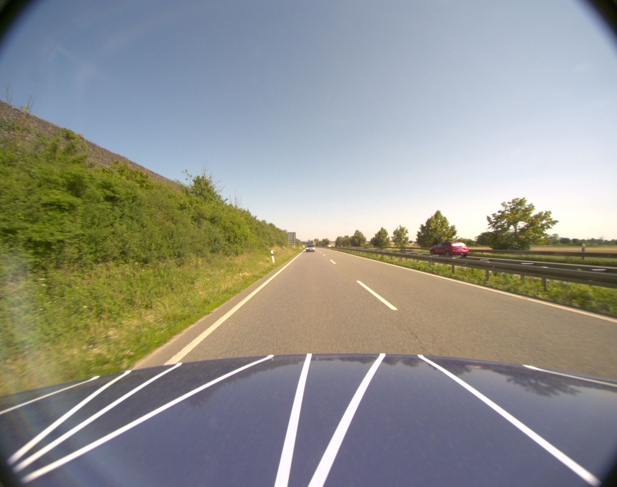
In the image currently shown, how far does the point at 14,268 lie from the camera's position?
4.95 meters

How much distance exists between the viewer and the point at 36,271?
17.3 ft

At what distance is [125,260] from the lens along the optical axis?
299 inches

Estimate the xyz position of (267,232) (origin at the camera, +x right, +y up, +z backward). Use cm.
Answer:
(-659, 214, -3376)

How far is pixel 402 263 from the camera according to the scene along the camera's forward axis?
51.9ft

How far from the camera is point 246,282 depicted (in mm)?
8942

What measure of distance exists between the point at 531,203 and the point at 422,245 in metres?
17.9

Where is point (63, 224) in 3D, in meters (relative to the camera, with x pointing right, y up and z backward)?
(-6.46, 0.57, -5.69)

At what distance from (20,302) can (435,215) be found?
4451 cm

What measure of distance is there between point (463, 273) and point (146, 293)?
13.3 meters

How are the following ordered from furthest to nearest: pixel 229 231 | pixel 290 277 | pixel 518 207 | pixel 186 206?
pixel 518 207 → pixel 229 231 → pixel 186 206 → pixel 290 277

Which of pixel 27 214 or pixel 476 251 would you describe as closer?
pixel 27 214

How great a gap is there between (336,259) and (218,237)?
11099 mm

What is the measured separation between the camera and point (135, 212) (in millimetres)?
8886

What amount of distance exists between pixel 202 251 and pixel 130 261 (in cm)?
509

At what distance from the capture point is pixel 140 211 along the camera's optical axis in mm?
9213

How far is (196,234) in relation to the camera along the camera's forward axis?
12.8 meters

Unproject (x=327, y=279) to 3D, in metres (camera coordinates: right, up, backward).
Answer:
(0.83, -1.54, -10.02)

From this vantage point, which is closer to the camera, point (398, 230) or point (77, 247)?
point (77, 247)

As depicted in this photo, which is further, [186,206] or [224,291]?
[186,206]

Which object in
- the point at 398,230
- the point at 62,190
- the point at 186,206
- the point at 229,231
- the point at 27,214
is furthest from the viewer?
the point at 398,230

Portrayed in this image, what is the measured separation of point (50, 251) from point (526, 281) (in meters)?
13.9

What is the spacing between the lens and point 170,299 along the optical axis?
7143 mm
